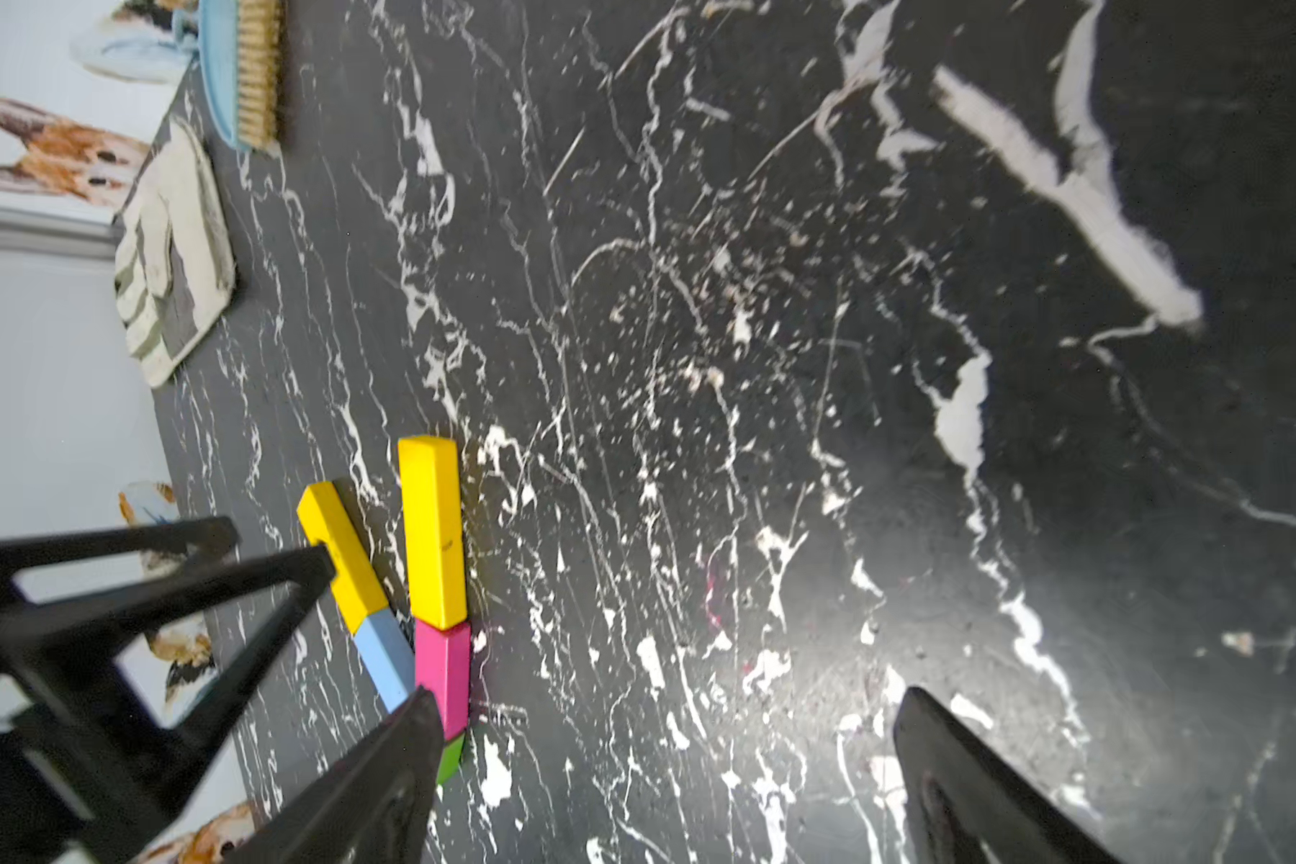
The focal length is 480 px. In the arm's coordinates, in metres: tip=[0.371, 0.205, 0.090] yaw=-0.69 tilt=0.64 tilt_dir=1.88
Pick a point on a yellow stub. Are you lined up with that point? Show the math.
Yellow stub: at (429, 472)
Going straight down, the gripper lands at: (799, 573)
Offset right in the picture: about -0.179 m
Offset up in the picture: about 0.014 m
Picture right, in the arm's axes = (cos(yaw), sin(yaw)) = (cos(-0.69), sin(-0.69)) = (0.771, -0.637)
Picture up, in the arm's axes = (-sin(yaw), cos(yaw)) = (0.637, 0.771)
Move = offset right * picture right + offset up * picture up = -0.179 * (0.771, -0.637) + 0.014 * (0.637, 0.771) = (-0.129, 0.125) m
Goal = tip + move = (0.371, 0.205) + (-0.129, 0.125) = (0.242, 0.330) m
Distance to move = sqrt((-0.129)^2 + 0.125^2) = 0.180 m
Lined up (within 0.02 m)? 0.180 >= 0.02, so no
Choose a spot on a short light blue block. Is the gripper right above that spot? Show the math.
Short light blue block: at (381, 643)
Going straight down, the gripper lands at: (799, 573)
Offset right in the picture: about -0.242 m
Offset up in the picture: about -0.088 m
Picture right, in the arm's axes = (cos(yaw), sin(yaw)) = (cos(-0.69), sin(-0.69)) = (0.771, -0.637)
Picture up, in the arm's axes = (-sin(yaw), cos(yaw)) = (0.637, 0.771)
Move = offset right * picture right + offset up * picture up = -0.242 * (0.771, -0.637) + (-0.088) * (0.637, 0.771) = (-0.243, 0.086) m
Goal = tip + move = (0.371, 0.205) + (-0.243, 0.086) = (0.128, 0.291) m
Distance to move = sqrt((-0.243)^2 + 0.086^2) = 0.258 m
Lined up (within 0.02 m)? 0.258 >= 0.02, so no
